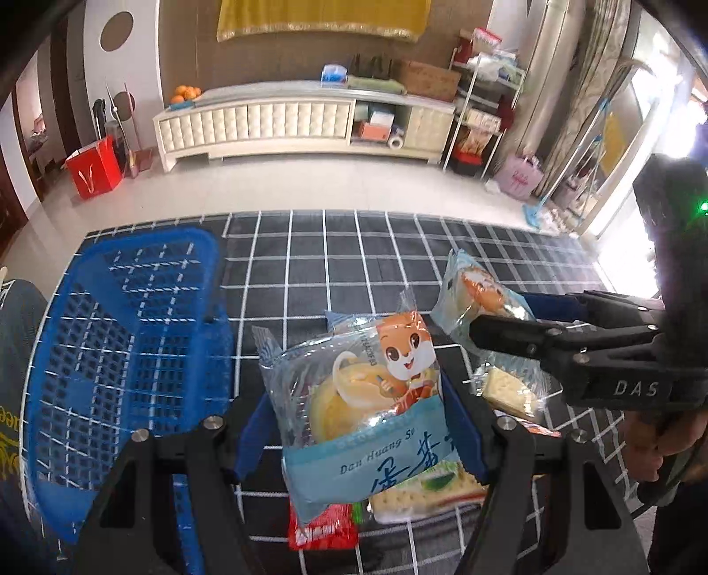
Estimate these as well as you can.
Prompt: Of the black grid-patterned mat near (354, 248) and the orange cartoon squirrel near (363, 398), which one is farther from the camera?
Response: the black grid-patterned mat

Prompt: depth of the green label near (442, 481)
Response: 18.8 cm

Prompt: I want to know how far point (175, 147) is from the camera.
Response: 111.4 cm

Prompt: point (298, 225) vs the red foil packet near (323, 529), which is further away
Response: point (298, 225)

